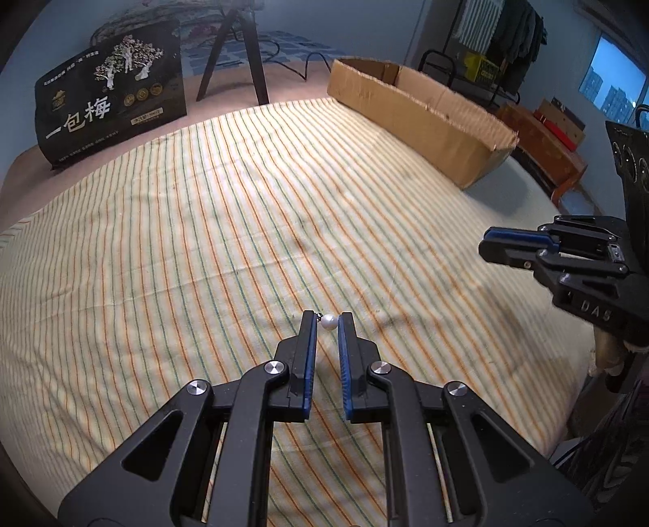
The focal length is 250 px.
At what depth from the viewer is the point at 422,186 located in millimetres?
233

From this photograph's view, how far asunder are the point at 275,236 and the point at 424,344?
12.4cm

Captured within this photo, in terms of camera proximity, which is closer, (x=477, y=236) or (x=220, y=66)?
(x=477, y=236)

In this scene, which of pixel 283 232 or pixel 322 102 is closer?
pixel 283 232

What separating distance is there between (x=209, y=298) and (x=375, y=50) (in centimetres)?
213.9

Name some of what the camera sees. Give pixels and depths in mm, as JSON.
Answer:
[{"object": "striped sheet", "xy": [203, 243], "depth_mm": 159}]

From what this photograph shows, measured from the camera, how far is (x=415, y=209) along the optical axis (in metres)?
0.21

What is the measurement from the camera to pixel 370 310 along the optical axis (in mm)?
152

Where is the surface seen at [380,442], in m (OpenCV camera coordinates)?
(0.031, 0.104, 0.108)

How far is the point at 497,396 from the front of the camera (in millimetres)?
126

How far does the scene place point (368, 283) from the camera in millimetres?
163

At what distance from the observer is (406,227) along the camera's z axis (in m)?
0.20

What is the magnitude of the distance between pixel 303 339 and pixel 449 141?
0.24 m

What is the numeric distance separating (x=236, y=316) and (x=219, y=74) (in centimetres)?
49.8

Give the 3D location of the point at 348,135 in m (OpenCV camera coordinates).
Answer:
(0.027, -0.138, 0.263)

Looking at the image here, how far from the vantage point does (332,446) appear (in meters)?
0.10

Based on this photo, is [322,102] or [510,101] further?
[510,101]

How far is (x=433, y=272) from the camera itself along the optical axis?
0.580ft
